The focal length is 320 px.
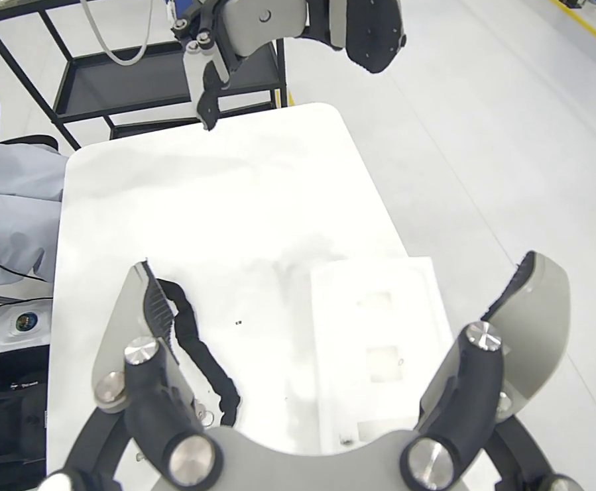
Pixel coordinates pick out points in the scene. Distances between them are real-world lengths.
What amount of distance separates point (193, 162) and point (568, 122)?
2056mm

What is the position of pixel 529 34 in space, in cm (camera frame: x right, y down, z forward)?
(170.3, -156.9, 207.5)

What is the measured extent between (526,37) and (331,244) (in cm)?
266.3

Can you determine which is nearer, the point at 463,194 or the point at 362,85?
the point at 463,194

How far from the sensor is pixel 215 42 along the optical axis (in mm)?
198

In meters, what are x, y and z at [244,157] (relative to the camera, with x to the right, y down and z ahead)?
(-0.114, -0.184, 0.670)

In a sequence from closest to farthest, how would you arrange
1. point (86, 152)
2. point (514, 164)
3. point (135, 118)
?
point (86, 152) < point (514, 164) < point (135, 118)

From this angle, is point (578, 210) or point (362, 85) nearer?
point (578, 210)

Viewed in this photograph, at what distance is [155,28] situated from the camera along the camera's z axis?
206.2 centimetres

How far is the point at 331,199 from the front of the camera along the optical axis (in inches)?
24.06

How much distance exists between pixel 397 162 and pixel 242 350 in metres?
1.261

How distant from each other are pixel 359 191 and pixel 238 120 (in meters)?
0.328

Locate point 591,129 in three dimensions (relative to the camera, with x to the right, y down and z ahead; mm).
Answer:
(1657, -662, 1565)

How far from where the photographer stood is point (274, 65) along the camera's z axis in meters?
1.166

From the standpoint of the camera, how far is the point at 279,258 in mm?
558

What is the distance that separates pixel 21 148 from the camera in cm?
78.5

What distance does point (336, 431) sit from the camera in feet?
1.319

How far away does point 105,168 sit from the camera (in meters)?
0.664

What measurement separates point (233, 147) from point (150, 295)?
2.052 feet

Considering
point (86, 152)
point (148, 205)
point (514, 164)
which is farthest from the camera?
point (514, 164)

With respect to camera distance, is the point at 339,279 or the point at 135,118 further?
the point at 135,118

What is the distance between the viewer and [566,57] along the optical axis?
1.932m

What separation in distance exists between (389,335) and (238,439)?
0.429 m
